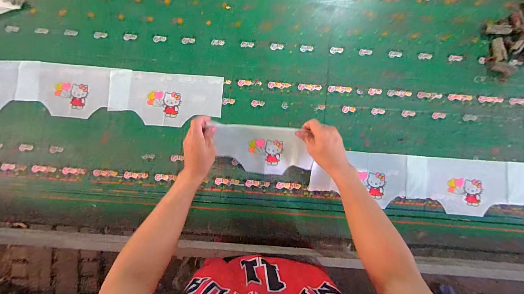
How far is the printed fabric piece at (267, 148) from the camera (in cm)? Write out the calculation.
Edges: (216, 152), (313, 160)
Physical span ≈ 23.4 cm
Span in pixels = √((313 - 216)² + (160 - 152)²) = 97 px
Focal length ≈ 250 px
Distance = focal length · physical span / span in pixels = 250 · 23.4 / 97 = 60.3 cm
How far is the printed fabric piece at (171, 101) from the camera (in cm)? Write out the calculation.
Edges: (108, 95), (221, 104)
Physical span ≈ 28.8 cm
Span in pixels = √((221 - 108)² + (104 - 95)²) = 113 px
Distance = focal length · physical span / span in pixels = 250 · 28.8 / 113 = 63.7 cm
